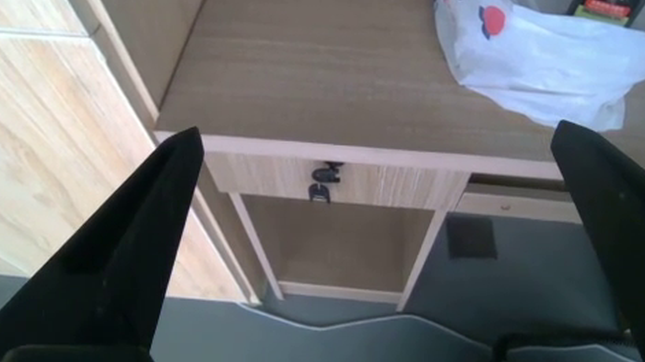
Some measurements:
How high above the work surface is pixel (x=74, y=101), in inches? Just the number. 1.0
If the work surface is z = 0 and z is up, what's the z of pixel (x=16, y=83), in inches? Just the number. 1.7
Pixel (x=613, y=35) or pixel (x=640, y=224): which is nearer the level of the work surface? pixel (x=613, y=35)
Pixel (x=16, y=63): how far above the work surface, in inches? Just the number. 2.7
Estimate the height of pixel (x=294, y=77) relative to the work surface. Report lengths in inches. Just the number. 0.0
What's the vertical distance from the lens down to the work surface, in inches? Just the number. 13.4
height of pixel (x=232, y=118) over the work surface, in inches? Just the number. 0.0
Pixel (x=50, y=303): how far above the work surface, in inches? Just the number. 10.4
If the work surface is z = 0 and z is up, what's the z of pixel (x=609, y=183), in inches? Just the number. 9.9
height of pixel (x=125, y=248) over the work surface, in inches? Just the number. 10.2
